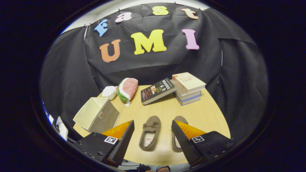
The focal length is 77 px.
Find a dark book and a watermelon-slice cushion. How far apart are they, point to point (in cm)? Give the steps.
Dark book: pixel (158, 91), depth ≈ 54.9 cm
Watermelon-slice cushion: pixel (127, 88), depth ≈ 58.9 cm
Gap in the image plane ≈ 23.8 cm
Depth gap = 58.9 - 54.9 = 4.0 cm
Distance = sqrt(gap in the image plane^2 + depth gap^2) = sqrt(23.8^2 + 4.0^2) = 24.1 cm
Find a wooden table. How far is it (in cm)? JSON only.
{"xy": [205, 112], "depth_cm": 37.2}
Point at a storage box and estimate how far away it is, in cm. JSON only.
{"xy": [97, 114], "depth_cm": 27.5}
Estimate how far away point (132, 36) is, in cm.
65.3
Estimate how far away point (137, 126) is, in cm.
36.7
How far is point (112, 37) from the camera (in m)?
0.643
